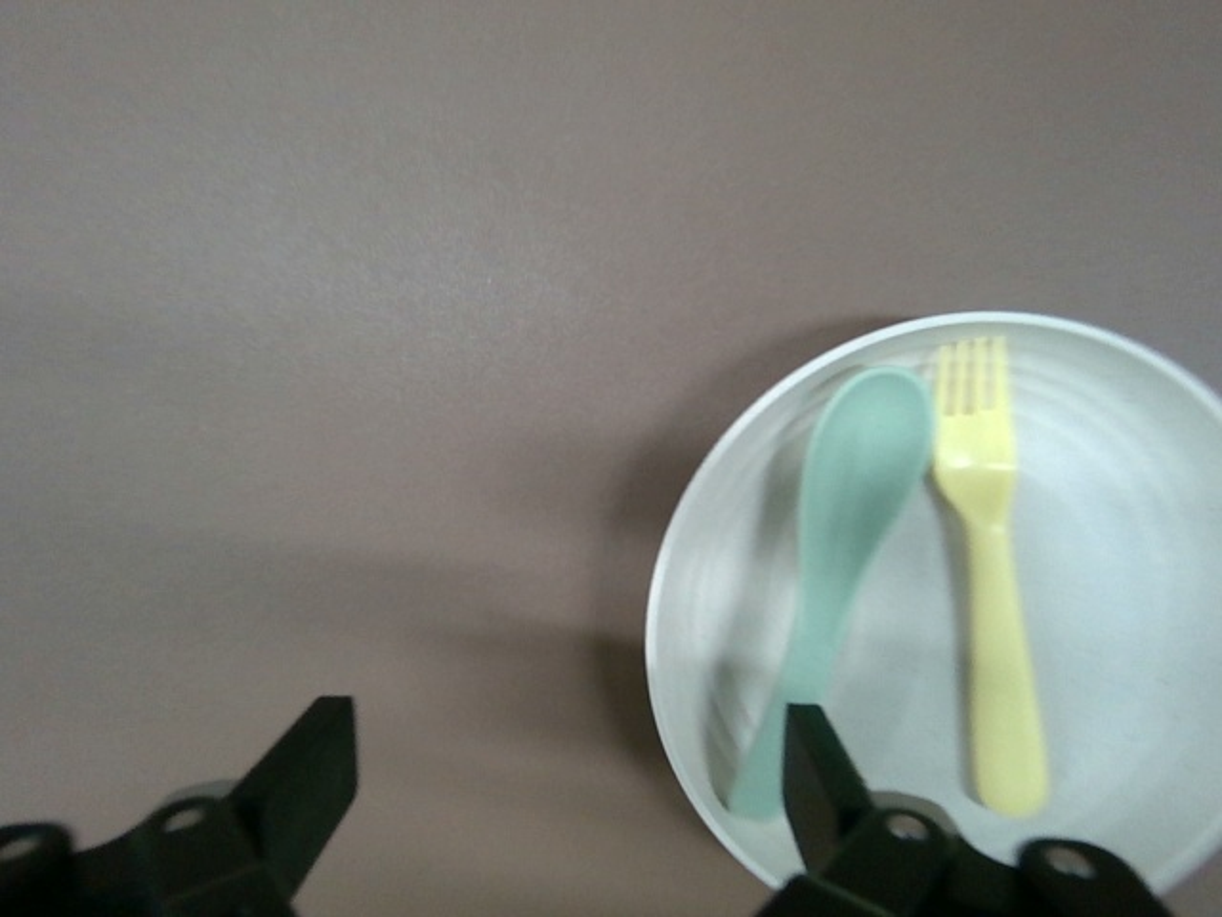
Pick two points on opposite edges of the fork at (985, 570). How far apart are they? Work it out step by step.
Physical span ≈ 16.1 cm
Endpoints: (963, 340), (1009, 815)
Span in the image = √((1009 - 963)² + (815 - 340)²) = 477 px
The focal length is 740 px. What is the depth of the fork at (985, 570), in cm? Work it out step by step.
Distance from the camera = focal length × physical span / span in the image = 740 × 16.1 / 477 = 25.0 cm
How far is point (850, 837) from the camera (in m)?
0.106
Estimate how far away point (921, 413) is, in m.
0.227
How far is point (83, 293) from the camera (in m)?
0.236
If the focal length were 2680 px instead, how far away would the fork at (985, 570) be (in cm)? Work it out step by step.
Distance from the camera = focal length × physical span / span in the image = 2680 × 16.1 / 477 = 90.5 cm
